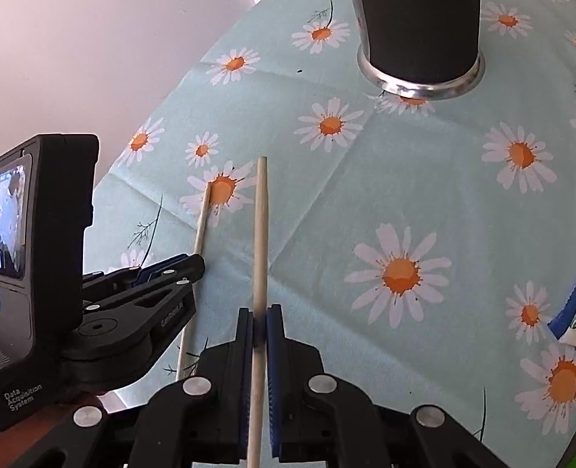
Given the surface at x=419, y=426 and the surface at x=296, y=200, return the one farther from the camera.
the surface at x=296, y=200
Which is farther away in this picture, the surface at x=284, y=158 or the surface at x=126, y=277?
the surface at x=284, y=158
Distance between the surface at x=19, y=116 and the surface at x=419, y=426 please
A rough figure will do.
1504mm
Please tell me the depth of the surface at x=19, y=116 as seen from the camera. A rough figure will do.
1003mm
So how far is the surface at x=296, y=200 from the surface at x=501, y=316? A rough figure will do.
164mm
What's the camera depth reading for the surface at x=501, y=316? A rough figure will do.
182mm
